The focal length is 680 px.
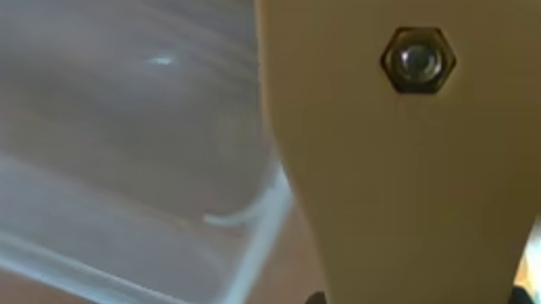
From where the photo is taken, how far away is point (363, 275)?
0.256ft

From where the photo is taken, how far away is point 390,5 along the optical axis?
6.6 centimetres

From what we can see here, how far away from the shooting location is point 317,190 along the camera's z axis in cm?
7.5

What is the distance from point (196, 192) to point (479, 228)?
30.7cm

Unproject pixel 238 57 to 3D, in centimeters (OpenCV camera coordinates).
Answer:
(-1.6, -5.1, 36.6)

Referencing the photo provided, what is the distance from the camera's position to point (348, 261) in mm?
78

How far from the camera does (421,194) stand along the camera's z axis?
73 millimetres

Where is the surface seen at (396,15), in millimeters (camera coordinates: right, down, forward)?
(13, -14, 66)

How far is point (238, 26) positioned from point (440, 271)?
30.3 centimetres

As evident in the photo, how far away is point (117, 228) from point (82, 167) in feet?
0.12

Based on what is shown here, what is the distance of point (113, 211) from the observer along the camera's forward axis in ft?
1.26

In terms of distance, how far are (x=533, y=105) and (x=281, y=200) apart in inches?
11.79

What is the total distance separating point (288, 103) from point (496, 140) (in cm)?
2.2

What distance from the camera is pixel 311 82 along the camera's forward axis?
0.233 ft

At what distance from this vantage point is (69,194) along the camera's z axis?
390 millimetres

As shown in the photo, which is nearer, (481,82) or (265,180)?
(481,82)

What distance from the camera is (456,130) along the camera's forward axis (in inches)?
2.73

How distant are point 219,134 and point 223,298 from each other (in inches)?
3.37

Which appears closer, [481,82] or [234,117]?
[481,82]

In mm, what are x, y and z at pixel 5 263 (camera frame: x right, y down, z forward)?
(-137, 57, 399)
